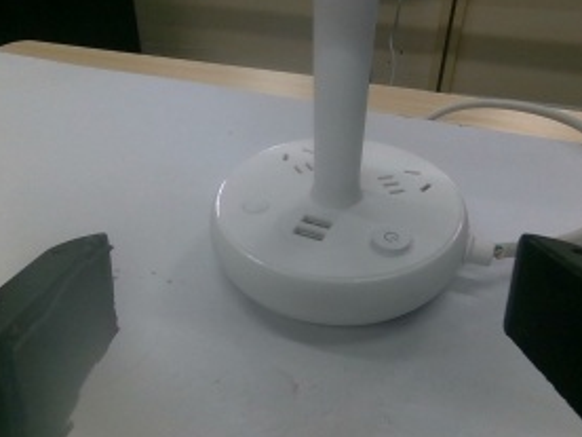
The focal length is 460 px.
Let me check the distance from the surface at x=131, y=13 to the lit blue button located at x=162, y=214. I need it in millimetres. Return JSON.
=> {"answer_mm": null}
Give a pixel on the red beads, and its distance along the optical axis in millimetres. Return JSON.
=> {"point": null, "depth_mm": null}
